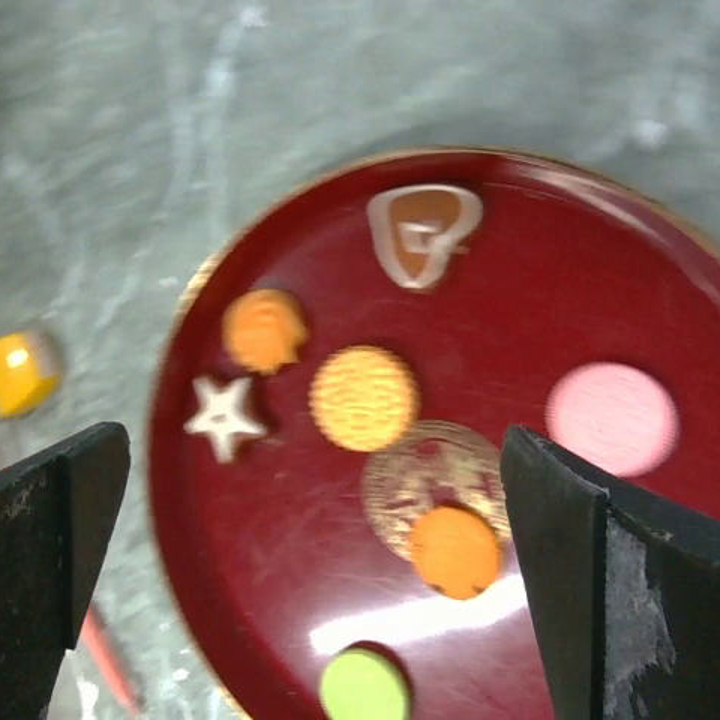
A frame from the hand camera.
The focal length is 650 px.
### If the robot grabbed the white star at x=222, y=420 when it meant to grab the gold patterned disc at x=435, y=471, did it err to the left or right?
left

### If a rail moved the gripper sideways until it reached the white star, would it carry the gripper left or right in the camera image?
left

